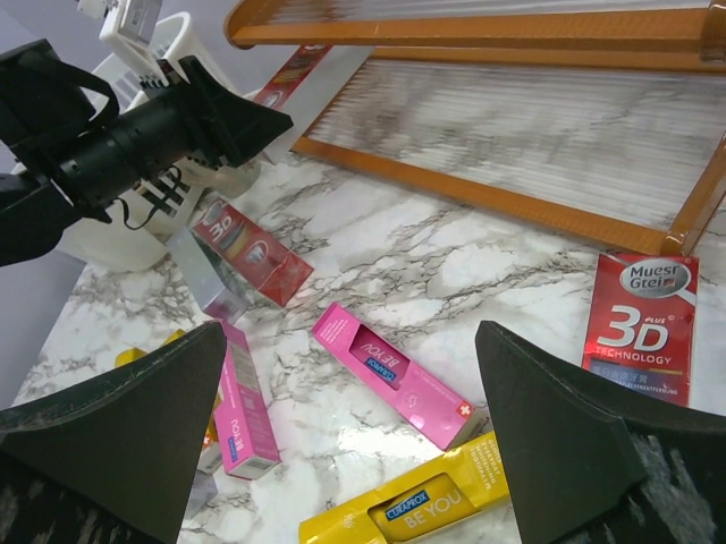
What's the distance from the claw tips to the yellow carton at (x=459, y=484) (millimetres)? No need to be exact.
Answer:
182 millimeters
How far forward, along the gripper's axis, is the red carton at (x=639, y=342) from the tips of the jaws (millimetres)? No need to be exact.
Answer:
56 millimeters
Check: the pink carton at (x=447, y=419) lies to the left of the end effector? Yes or no?
Answer:
No
The red carton at (x=639, y=342), left or right of the fingertips, and how much (millimetres)? No need to be exact.
Answer:
Right by 169 millimeters
Does the TCP fall short of the pink carton at (x=447, y=419) after 70 millimeters along its heading? Yes or no?
Answer:
No
